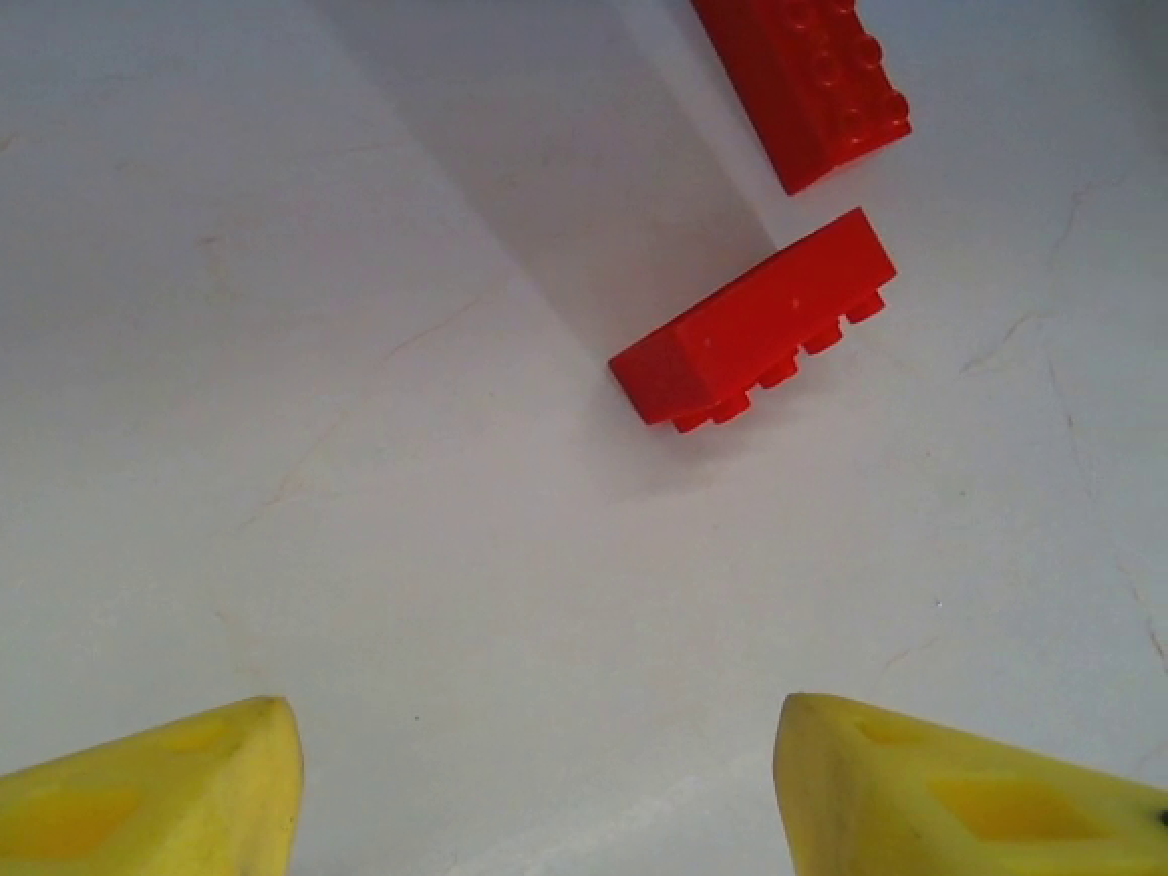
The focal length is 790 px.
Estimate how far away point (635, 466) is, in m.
0.194
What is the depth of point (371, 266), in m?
0.179
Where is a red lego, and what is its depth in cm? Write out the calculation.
Position in the image: (798, 55)
Opposite edges: (736, 86), (860, 24)
Size in pixels = sqrt((860 - 736)^2 + (86 - 24)^2) = 139 px
Physical size ≈ 3.5 cm
Distance = focal length * physical size / size in pixels = 790 * 3.5 / 139 = 19.9 cm
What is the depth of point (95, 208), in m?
0.162
